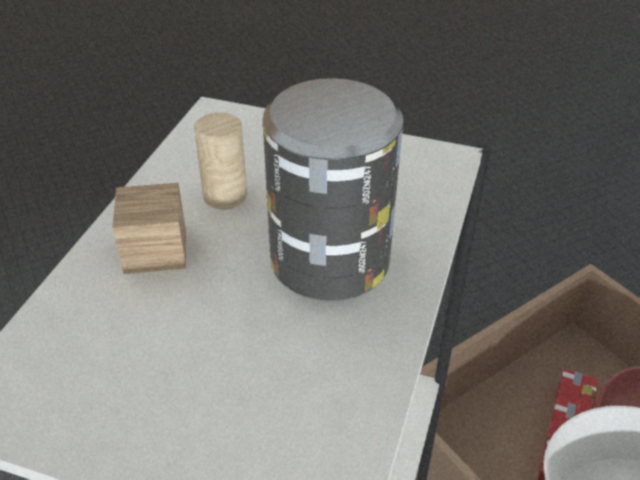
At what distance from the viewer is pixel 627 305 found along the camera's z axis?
107.1 centimetres

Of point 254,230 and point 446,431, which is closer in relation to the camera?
point 254,230

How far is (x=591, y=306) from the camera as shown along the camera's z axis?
1133 millimetres

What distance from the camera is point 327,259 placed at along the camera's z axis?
0.408 meters

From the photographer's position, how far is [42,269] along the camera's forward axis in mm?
1269

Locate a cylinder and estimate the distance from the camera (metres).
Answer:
(221, 160), 0.470 metres

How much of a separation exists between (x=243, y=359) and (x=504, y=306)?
878mm

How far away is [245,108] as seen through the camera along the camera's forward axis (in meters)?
0.592

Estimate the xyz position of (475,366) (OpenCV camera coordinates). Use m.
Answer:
(0.220, 0.179, 1.044)

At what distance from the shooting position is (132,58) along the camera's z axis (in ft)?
5.968

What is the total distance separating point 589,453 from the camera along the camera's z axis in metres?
0.890

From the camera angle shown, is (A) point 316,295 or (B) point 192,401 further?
(A) point 316,295

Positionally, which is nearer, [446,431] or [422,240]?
[422,240]

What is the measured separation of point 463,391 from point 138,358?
75.0 centimetres

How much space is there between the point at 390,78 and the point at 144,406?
1.473 metres

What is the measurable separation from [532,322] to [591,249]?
1.013ft

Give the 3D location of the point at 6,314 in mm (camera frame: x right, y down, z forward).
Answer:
(-506, 120, 1192)

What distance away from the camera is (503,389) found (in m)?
1.083

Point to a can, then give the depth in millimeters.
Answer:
(331,186), 374 millimeters
